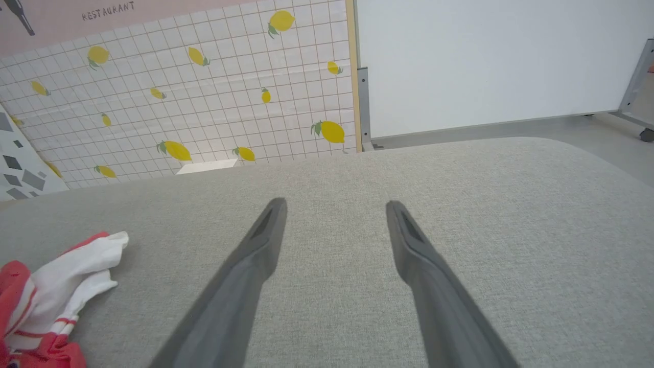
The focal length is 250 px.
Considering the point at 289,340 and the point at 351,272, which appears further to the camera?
the point at 351,272

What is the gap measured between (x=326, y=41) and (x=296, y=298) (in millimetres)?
751

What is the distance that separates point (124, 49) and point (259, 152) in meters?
0.513

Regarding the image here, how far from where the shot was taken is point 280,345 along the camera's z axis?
0.175 m

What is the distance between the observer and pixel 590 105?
1.044 metres

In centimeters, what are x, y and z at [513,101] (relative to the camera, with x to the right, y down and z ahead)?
(77.7, -34.2, 103.7)

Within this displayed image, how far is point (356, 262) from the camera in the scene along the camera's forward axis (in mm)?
224

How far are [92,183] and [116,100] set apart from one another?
439mm

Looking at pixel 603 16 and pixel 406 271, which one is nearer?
pixel 406 271

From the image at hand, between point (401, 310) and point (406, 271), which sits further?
point (401, 310)

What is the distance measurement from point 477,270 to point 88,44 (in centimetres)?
112.8

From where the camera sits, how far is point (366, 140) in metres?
1.095

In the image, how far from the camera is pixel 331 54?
0.765 metres

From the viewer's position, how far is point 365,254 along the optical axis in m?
0.230

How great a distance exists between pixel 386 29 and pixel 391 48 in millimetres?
68

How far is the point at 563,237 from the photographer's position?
22.6cm

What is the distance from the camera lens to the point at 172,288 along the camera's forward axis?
225 mm

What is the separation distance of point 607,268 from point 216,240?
0.359 m

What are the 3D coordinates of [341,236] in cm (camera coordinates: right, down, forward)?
(1.3, 5.3, 25.1)

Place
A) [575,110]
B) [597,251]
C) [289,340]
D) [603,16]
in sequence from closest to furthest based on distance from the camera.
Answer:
1. [289,340]
2. [597,251]
3. [603,16]
4. [575,110]

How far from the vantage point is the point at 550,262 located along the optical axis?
0.207 meters

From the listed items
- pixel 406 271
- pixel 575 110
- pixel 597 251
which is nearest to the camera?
pixel 406 271

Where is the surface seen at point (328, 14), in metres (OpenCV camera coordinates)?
(0.001, -0.482, 0.708)
